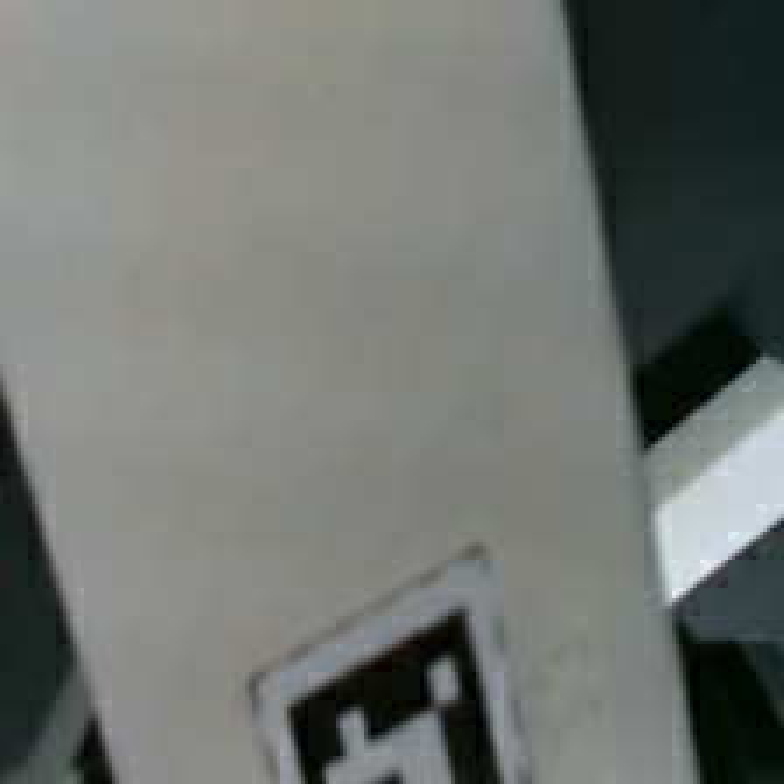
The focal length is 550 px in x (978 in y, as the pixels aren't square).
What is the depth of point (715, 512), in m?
0.20
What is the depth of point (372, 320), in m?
0.05
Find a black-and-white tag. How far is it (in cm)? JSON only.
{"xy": [418, 691], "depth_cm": 5.7}
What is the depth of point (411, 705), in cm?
5.7
